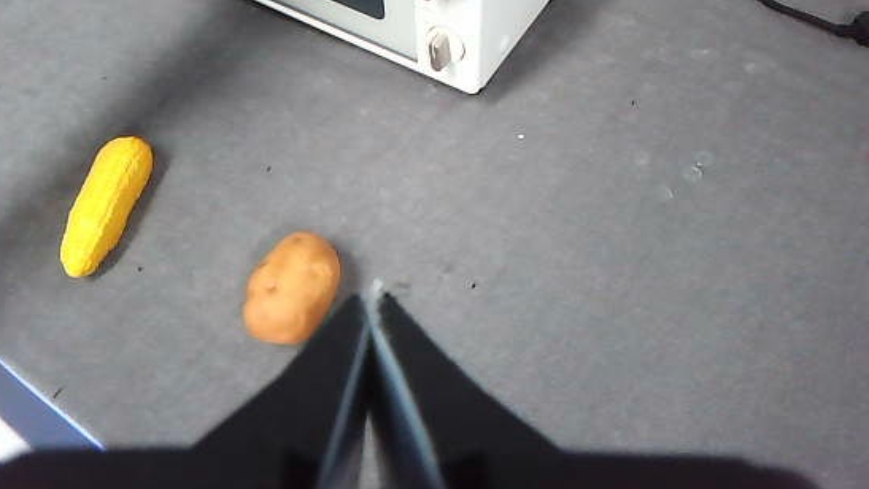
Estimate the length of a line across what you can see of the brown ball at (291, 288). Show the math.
Actual size ≈ 9.0 cm
Opposite edges: (259, 338), (326, 238)
Size in pixels = √((326 - 259)² + (338 - 238)²) = 120 px
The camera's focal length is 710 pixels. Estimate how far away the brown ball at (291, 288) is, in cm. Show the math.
Depth = focal length · actual size / size in pixels = 710 · 9.0 / 120 = 53.2 cm
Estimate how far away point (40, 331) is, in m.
0.578
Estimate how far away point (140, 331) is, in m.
0.572
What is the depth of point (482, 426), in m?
0.085
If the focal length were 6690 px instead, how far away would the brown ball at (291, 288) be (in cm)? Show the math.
Depth = focal length · actual size / size in pixels = 6690 · 9.0 / 120 = 501.8 cm
